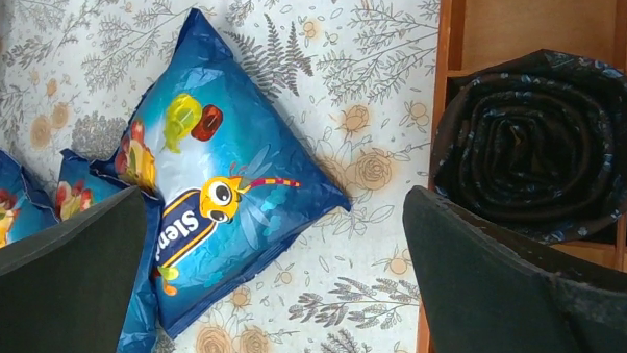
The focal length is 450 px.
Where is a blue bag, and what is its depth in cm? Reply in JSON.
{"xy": [211, 151], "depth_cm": 33.5}
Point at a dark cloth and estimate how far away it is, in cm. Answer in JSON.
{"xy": [543, 147], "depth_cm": 23.7}
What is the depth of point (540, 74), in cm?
20.9
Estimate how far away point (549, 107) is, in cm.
22.6
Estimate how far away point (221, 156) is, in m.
0.333
